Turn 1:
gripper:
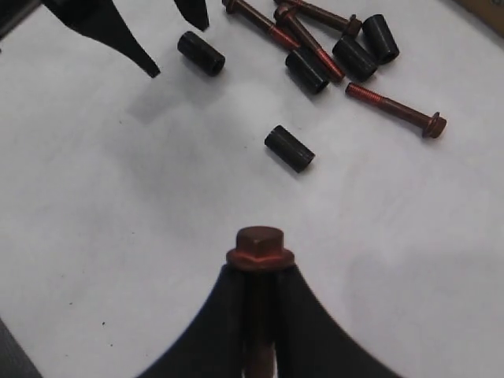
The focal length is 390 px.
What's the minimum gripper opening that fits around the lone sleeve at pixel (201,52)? 17 millimetres
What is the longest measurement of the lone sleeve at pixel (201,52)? 37 millimetres
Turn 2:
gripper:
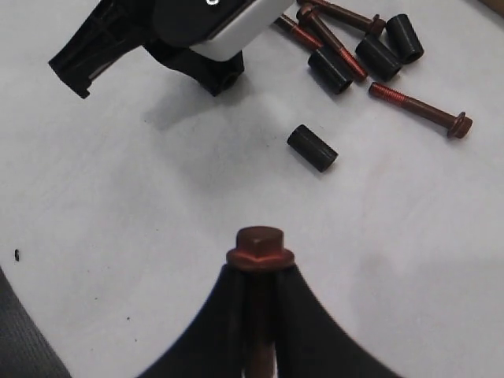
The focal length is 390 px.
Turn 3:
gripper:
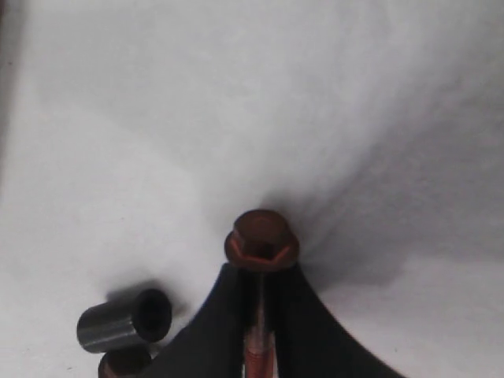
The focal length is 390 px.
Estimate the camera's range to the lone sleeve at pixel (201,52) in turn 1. 285 millimetres
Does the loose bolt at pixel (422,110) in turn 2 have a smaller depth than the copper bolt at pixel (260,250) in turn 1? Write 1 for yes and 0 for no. 0
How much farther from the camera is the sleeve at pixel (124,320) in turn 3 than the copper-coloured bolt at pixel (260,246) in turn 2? 23 millimetres
